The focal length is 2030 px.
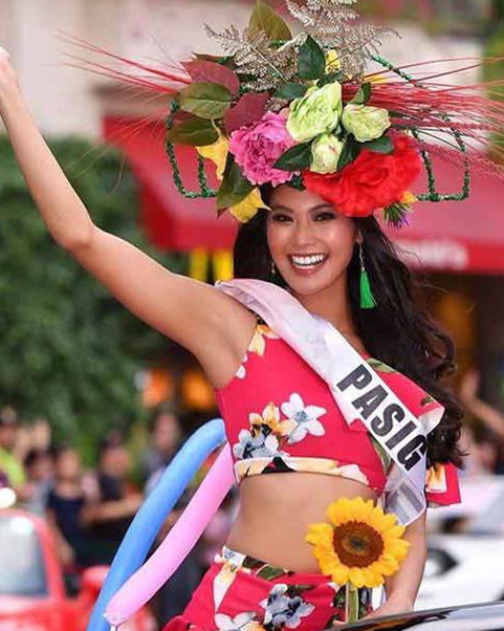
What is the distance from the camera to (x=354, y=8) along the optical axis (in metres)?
4.72

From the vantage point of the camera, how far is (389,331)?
14.3 ft

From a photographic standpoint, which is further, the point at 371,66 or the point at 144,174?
the point at 144,174

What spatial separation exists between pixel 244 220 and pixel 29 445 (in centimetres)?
1031

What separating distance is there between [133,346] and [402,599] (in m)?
13.5

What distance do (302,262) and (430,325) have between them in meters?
0.37

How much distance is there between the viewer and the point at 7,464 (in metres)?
13.2

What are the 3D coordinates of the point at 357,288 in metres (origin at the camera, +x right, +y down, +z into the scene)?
(0.23, -0.06, 4.38)

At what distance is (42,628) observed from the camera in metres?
9.12

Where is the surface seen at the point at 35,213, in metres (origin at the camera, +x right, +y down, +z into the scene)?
(-1.75, -0.82, 16.45)

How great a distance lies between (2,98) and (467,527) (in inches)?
408

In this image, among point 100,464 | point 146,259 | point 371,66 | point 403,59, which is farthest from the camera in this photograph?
point 403,59

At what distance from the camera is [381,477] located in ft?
13.3

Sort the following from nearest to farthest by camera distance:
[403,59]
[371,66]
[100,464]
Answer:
[371,66], [100,464], [403,59]

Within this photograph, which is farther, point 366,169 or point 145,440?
point 145,440

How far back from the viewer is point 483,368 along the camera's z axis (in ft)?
68.7

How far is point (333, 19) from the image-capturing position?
14.2 ft

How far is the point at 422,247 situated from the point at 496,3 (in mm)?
3572

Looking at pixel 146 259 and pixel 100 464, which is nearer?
pixel 146 259

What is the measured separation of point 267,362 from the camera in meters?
4.03

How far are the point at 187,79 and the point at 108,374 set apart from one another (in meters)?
12.7

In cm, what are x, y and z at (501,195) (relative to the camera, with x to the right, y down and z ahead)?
(241, -116, 1966)

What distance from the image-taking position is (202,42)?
16.6 m
